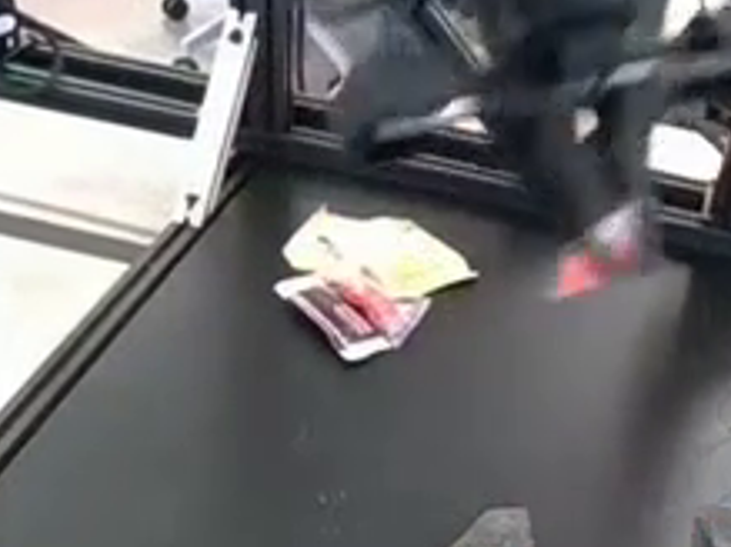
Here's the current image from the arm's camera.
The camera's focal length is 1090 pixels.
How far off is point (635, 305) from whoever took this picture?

69.0 centimeters

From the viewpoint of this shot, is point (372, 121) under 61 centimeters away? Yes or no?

yes

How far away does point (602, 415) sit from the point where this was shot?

59.9 centimeters

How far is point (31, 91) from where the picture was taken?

87.0 centimeters

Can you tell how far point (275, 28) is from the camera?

78.4 centimeters

